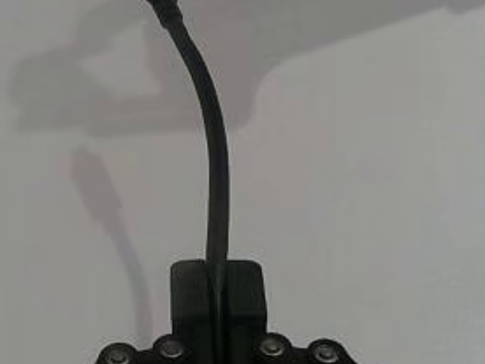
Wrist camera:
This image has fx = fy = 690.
I need to know which is nearer the camera, the surface at (76, 270) or the surface at (280, 11).
The surface at (76, 270) is closer.
I need to know which is nearer the camera, the surface at (475, 86) or the surface at (109, 340).
The surface at (109, 340) is closer.
I need to know which is nearer the camera, the surface at (414, 78) or the surface at (336, 287).
The surface at (336, 287) is closer.
what depth is the surface at (466, 187) at
I'd estimate 10.8 inches.
dist the surface at (336, 287) to the surface at (414, 78)?
I get 3.9 inches.
How far are the surface at (280, 11) and the surface at (109, 340) from each other?
6.4 inches or so.
